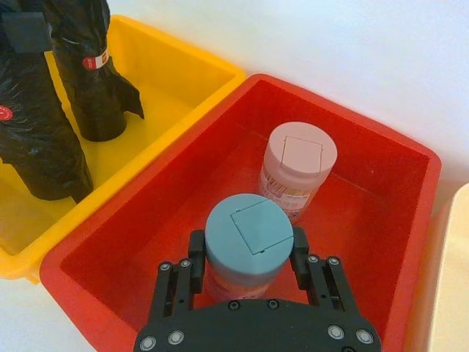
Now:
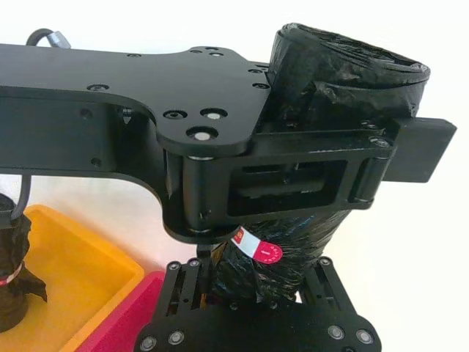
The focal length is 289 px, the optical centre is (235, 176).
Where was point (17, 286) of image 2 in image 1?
[110, 81]
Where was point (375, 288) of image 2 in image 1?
out of view
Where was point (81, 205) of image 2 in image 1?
[163, 12]
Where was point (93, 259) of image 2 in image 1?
[185, 72]
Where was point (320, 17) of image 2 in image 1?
out of view
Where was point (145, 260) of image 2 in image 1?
[244, 69]
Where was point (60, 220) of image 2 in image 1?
[142, 29]
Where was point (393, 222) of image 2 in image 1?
out of view
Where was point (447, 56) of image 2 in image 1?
out of view
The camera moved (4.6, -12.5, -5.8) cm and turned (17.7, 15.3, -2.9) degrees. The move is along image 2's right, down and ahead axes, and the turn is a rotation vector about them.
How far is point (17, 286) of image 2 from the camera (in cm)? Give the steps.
Match in image 1: (110, 81)
Lens distortion: small
Corrected for the turn = (110, 81) rotated by (-17.7, -15.3, 2.9) degrees = (19, 158)
Disparity in y = 158 - 286 = -128 px
Pixels from centre = 158 - 176 = -18 px
Depth = (focal length * move down - pixels from centre * move ahead) / disparity = (289 * (-12.5) - (-18) * (-5.8)) / (-128) = (-3612.5 - 104.4) / (-128) = -3716.9 / (-128) = 29.0 cm
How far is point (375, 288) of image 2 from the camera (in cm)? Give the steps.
Match in image 1: out of view, so can't triangulate
Depth by eye ~ 25.7 cm
